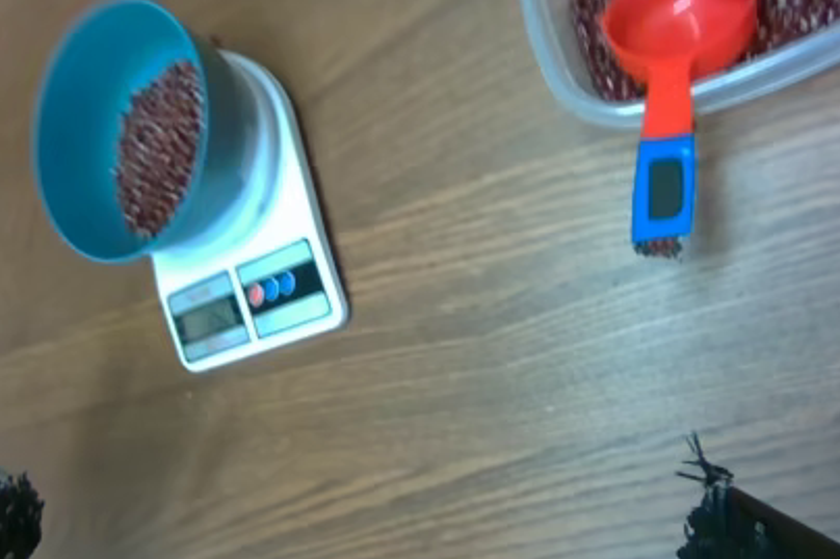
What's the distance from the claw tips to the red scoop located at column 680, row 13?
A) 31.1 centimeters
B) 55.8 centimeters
A) 31.1 centimeters
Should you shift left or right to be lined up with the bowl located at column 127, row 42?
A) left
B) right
A) left
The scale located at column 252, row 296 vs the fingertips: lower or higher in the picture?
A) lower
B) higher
B) higher
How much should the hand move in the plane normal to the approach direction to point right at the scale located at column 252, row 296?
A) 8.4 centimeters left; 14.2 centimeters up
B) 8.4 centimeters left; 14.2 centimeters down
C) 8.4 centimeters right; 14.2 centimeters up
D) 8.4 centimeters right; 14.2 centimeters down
B) 8.4 centimeters left; 14.2 centimeters down
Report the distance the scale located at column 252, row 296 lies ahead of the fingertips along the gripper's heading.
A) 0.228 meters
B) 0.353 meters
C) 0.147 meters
B) 0.353 meters
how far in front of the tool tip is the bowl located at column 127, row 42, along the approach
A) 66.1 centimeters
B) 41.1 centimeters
B) 41.1 centimeters
